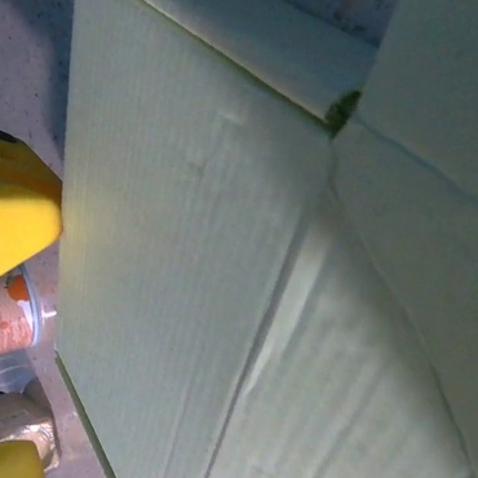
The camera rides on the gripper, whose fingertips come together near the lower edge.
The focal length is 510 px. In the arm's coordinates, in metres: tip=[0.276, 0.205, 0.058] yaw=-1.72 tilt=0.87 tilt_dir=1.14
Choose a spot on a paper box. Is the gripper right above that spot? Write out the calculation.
Paper box: at (321, 321)
Where the gripper would land: (291, 448)
Error right in the picture ~ 0.007 m
Error up in the picture ~ 0.028 m
Picture right, in the arm's axes = (cos(yaw), sin(yaw)) = (cos(-1.72), sin(-1.72)) = (-0.149, -0.989)
Picture up, in the arm's axes = (-sin(yaw), cos(yaw)) = (0.989, -0.149)
Move = error right * picture right + error up * picture up = 0.007 * (-0.149, -0.989) + 0.028 * (0.989, -0.149) = (0.027, -0.011) m
Goal = tip + move = (0.276, 0.205) + (0.027, -0.011) = (0.303, 0.194) m
Length of the move = sqrt(0.027**2 + (-0.011)**2) = 0.029 m
Lined up (within 0.02 m)? 0.029 >= 0.02, so no
